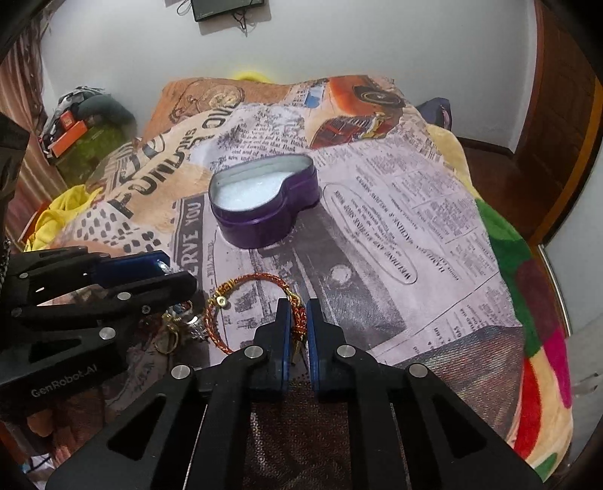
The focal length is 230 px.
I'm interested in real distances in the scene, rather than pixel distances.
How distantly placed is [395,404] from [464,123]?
1.884 meters

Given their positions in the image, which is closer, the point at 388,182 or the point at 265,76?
the point at 388,182

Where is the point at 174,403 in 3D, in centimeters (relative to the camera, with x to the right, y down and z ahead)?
(-3.5, 4.5, 5.0)

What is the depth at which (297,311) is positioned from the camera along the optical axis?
12.7cm

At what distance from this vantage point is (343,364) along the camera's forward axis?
2.84 inches

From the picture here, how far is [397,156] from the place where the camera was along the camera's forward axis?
242mm

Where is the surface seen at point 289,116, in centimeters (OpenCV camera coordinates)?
(-0.8, -20.6, 31.9)

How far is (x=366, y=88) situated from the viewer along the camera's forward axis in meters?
0.521

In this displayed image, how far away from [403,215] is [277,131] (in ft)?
0.694

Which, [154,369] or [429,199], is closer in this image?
[154,369]

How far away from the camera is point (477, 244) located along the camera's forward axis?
157 mm

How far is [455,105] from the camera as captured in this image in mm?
1070

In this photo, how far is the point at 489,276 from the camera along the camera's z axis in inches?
5.20

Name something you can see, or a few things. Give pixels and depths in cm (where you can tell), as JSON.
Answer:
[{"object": "bracelet", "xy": [241, 298]}, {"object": "tin", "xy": [264, 203], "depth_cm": 15.6}]

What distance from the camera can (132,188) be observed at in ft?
0.717

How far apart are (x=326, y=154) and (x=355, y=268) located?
0.556ft

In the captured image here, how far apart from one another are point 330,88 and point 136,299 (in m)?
0.702

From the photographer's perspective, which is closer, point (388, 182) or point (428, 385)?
point (428, 385)
